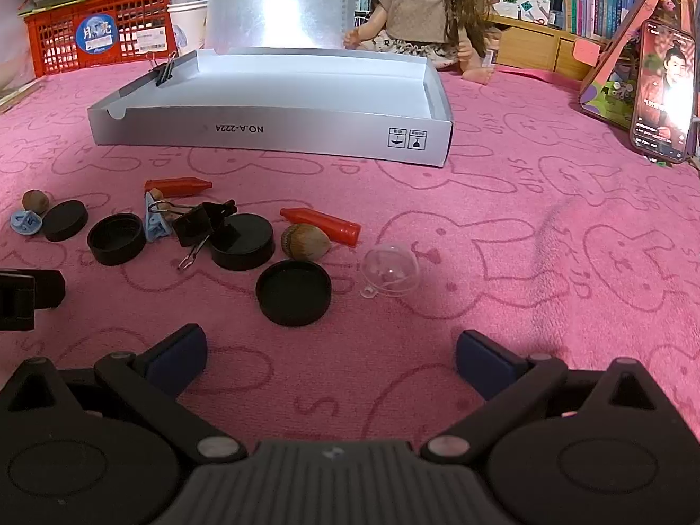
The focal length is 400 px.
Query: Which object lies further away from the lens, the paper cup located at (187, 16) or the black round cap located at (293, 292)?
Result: the paper cup
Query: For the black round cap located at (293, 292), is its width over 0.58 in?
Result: yes
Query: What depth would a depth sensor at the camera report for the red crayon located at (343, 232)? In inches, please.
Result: 8.0 in
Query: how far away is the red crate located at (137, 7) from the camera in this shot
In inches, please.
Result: 21.3 in
